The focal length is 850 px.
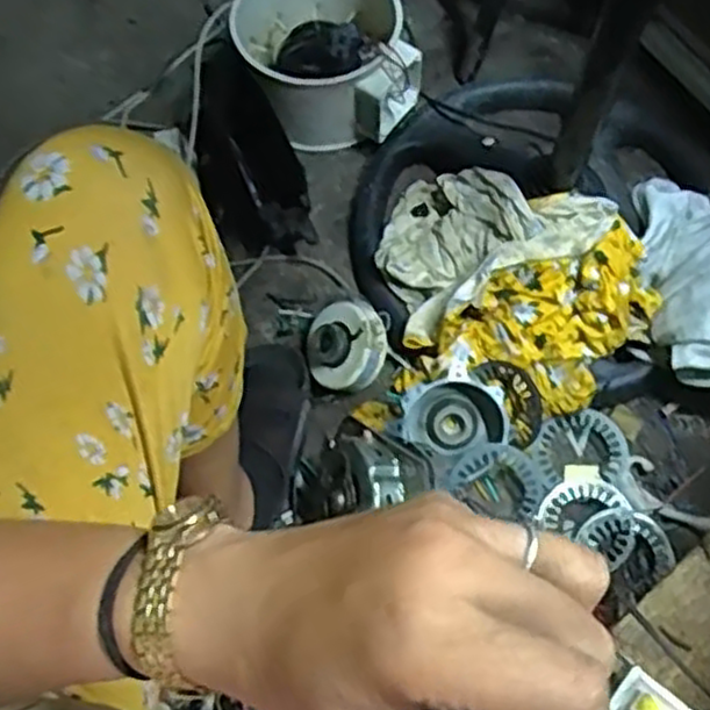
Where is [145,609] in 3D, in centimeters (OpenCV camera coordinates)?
(-6.6, 8.0, 26.9)

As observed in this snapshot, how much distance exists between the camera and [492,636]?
209 millimetres

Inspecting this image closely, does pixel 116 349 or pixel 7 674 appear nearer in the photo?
pixel 7 674

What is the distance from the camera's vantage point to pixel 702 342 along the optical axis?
0.83 metres

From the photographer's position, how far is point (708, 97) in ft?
3.41

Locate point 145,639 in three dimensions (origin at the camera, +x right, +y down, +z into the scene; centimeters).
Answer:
(-6.6, 8.9, 26.7)

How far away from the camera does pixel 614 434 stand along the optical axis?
87.7 cm

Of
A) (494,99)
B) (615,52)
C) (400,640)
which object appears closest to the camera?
(400,640)

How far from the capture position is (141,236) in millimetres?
460

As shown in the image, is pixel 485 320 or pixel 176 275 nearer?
pixel 176 275

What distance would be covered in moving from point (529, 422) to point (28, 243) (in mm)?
564

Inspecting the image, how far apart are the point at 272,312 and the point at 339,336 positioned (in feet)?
0.42

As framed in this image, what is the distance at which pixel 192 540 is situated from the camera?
0.920 feet

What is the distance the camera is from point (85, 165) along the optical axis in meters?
0.46

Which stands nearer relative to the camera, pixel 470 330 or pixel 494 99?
pixel 470 330

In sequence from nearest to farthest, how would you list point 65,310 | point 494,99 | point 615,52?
1. point 65,310
2. point 615,52
3. point 494,99

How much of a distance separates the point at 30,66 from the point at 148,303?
30.41 inches

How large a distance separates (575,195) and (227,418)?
0.46 metres

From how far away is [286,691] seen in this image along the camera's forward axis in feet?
0.79

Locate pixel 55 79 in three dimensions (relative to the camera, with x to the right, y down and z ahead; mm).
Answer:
(-392, -360, 1098)

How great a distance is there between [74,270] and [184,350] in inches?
3.20

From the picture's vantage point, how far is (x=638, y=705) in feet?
1.48

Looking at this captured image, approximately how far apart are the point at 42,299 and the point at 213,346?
131mm
